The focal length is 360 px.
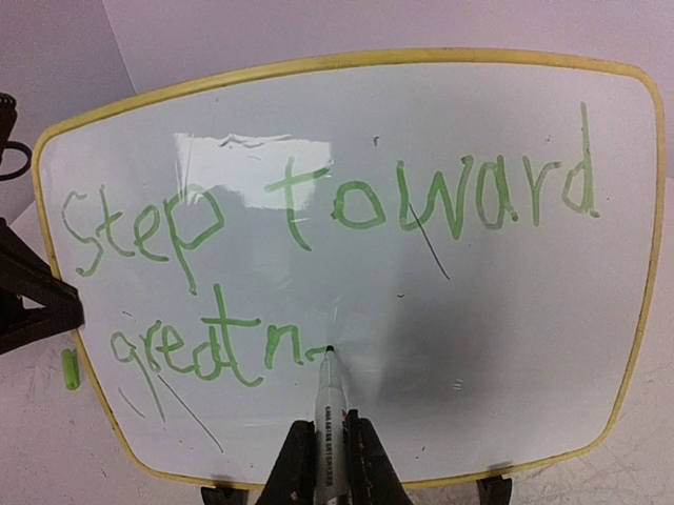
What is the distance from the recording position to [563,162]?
4.64 inches

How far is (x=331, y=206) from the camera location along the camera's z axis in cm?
13.1

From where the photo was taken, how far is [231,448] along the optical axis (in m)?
0.171

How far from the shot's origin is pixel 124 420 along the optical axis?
0.566 feet

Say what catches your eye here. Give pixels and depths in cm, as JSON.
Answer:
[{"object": "whiteboard", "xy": [506, 348], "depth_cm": 14.2}]

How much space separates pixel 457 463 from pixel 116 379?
0.614 ft

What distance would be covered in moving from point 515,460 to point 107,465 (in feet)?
0.926

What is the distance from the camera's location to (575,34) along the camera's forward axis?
32.1 centimetres

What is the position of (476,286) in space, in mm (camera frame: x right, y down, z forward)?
(58, 13, 135)

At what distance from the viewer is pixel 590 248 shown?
126 mm

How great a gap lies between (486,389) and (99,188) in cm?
19.5

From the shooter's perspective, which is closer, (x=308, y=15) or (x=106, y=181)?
(x=106, y=181)

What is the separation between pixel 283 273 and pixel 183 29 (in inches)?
24.50

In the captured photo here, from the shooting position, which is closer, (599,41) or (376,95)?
(376,95)

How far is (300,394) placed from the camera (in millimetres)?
156

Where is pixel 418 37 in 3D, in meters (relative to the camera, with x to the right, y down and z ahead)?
(0.121, -0.291, 0.419)

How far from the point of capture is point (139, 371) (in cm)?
16.0

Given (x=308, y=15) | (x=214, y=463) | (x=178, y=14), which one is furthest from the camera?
(x=178, y=14)
